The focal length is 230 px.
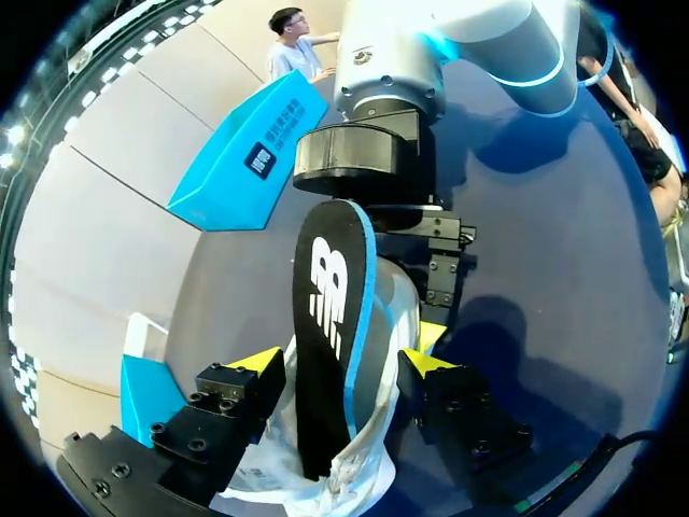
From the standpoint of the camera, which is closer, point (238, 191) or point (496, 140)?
point (496, 140)

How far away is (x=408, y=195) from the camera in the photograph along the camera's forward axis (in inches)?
5.18

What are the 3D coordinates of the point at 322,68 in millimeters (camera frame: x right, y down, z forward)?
(-153, -1464, 1242)

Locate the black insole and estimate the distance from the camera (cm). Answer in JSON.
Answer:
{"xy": [328, 303], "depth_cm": 11.3}

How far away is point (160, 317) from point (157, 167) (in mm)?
1067

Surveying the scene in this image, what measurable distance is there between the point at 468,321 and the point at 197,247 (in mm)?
646

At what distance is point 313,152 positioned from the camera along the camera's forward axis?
0.10 m

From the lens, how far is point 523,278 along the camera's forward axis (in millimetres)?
162

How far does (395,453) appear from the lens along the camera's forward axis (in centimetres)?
15.6

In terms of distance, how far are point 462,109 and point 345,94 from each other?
26.2cm

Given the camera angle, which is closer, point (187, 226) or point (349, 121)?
point (349, 121)

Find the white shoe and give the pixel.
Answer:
[366, 474]

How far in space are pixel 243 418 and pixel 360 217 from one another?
0.09 metres

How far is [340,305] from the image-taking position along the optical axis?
106 millimetres

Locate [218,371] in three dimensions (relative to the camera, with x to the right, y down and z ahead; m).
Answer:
(-0.053, 0.045, 0.078)

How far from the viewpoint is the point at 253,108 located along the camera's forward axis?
0.52 metres

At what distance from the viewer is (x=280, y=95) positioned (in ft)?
1.17

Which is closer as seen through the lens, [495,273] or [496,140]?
[495,273]

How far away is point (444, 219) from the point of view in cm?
13.1
